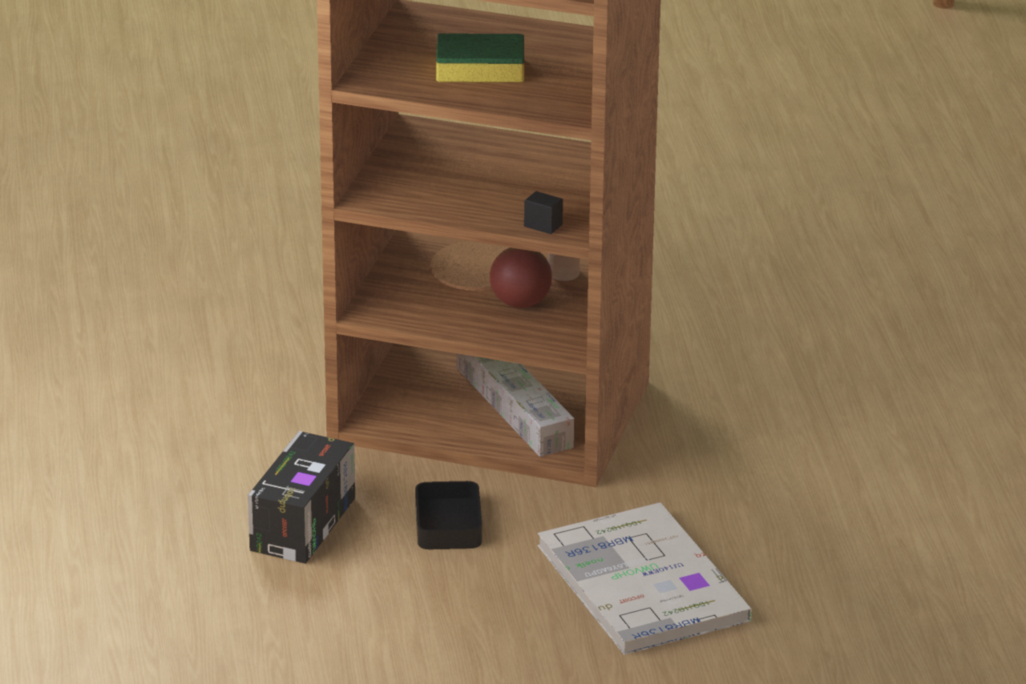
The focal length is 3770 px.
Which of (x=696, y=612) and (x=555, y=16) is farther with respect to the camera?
(x=555, y=16)

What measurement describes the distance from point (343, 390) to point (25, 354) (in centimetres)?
40.1

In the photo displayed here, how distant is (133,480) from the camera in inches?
157.82

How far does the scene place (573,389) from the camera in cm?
414.3

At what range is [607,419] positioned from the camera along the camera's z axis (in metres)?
4.006

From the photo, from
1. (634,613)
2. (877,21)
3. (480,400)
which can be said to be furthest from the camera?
(877,21)

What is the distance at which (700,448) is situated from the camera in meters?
4.069

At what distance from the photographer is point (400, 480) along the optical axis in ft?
13.164

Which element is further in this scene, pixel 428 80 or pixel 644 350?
pixel 644 350

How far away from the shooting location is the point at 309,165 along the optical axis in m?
4.600

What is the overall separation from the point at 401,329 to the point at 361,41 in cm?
30.9

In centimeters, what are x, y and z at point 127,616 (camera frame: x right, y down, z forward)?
(-38.8, 27.7, 379.8)

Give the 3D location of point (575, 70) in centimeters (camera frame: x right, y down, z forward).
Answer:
(6.4, -28.0, 388.7)

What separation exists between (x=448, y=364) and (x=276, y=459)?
0.336m

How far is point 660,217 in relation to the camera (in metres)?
4.497

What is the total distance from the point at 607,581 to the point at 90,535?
545 millimetres

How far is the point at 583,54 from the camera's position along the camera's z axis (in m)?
3.918
